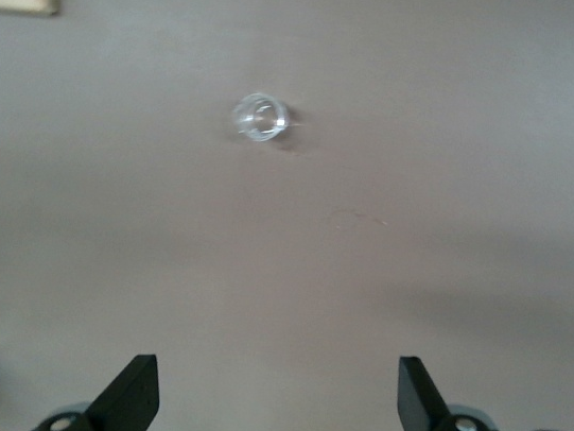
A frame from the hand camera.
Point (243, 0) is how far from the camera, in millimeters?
458 mm
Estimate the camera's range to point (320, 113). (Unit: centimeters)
47.2 cm
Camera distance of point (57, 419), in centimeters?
11.4 cm
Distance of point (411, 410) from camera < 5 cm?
nope
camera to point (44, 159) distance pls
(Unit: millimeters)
538 mm
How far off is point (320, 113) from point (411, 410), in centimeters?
38.7 cm
